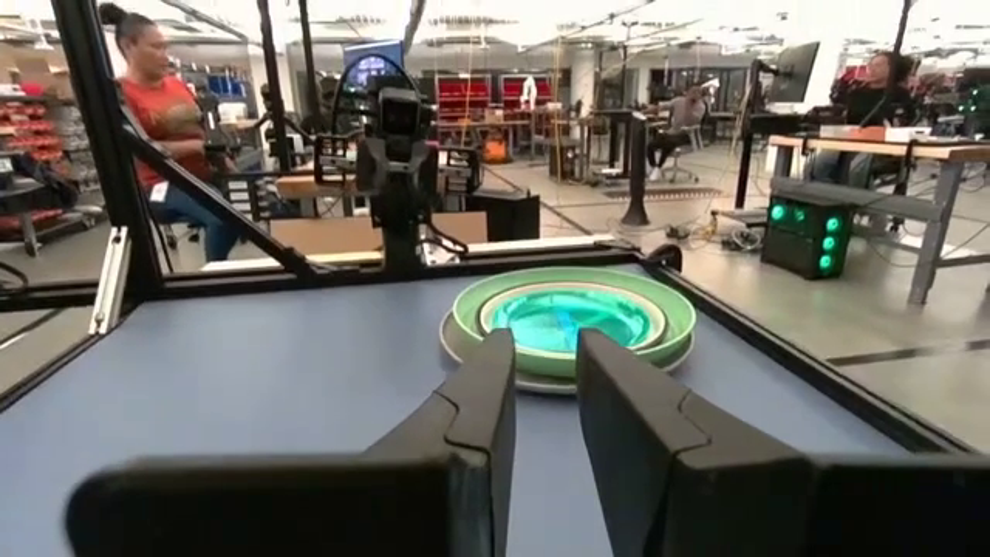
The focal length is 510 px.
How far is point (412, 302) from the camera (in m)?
0.661
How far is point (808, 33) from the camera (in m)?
4.317
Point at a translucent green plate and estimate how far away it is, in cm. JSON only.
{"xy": [554, 300], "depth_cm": 57.3}
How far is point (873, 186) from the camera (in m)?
3.630
